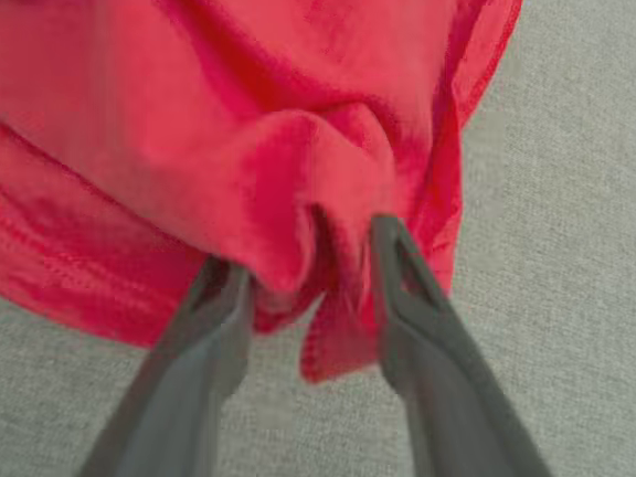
Question: So how far away from us is the surface at (594, 342) in this picture (inches)? Return JSON.
Answer: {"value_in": 8.7}

Question: Camera distance of the jersey @ (203, 14) (inches)? Return JSON.
Answer: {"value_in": 4.3}

Question: quick check: the surface at (114, 45) or the surface at (551, 138) closer to cam? Return JSON.
Answer: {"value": "surface at (114, 45)"}

Question: What's farther from the viewpoint: the surface at (43, 423) or the surface at (63, 88)? Return JSON.
Answer: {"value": "surface at (43, 423)"}

